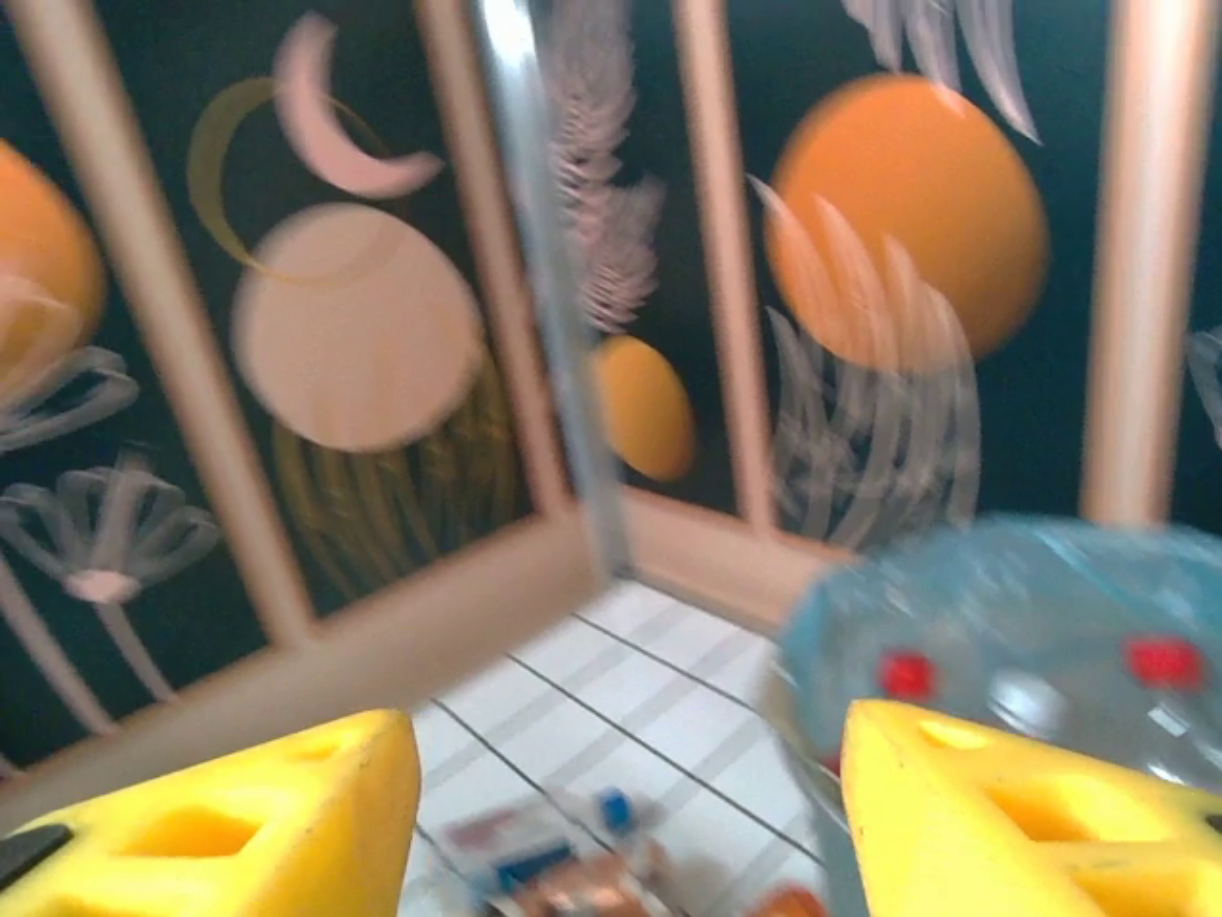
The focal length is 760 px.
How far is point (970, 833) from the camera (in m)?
0.06
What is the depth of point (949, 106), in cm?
52.9
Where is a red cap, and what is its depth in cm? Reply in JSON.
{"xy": [1165, 660], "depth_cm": 37.8}
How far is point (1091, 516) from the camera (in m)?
0.56
